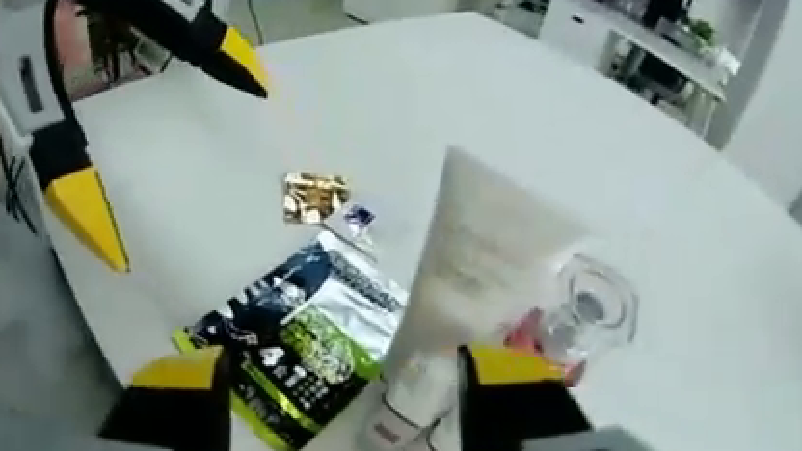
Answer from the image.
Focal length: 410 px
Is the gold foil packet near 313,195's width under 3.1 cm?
No.

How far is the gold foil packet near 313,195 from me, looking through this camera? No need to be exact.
~39 cm.

